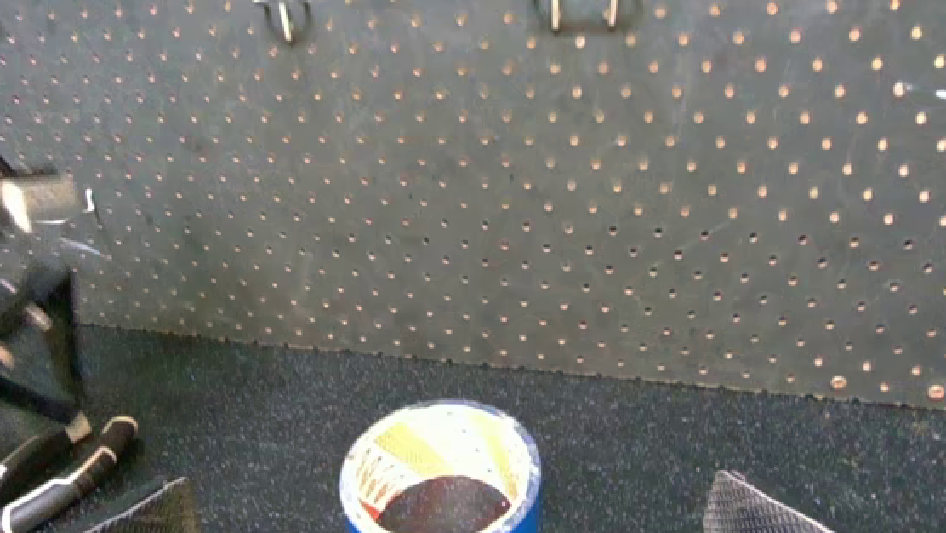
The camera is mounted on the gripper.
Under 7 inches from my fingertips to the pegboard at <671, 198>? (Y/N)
N
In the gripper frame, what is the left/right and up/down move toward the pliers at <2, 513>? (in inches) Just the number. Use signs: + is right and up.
[-9.1, -5.9]
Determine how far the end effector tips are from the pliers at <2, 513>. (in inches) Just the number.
11.9
